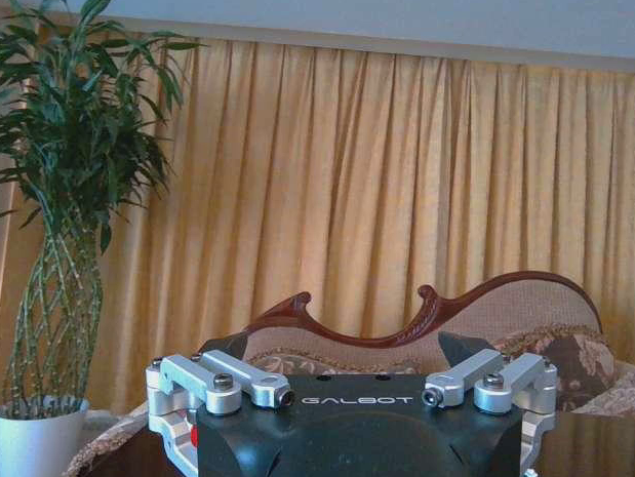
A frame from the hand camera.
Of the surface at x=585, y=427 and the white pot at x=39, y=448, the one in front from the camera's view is the surface at x=585, y=427.
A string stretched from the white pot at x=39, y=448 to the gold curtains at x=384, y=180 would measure 6.8 ft.
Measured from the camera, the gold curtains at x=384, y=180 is 8.0 ft away.
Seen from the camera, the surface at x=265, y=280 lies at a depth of 7.9 ft.
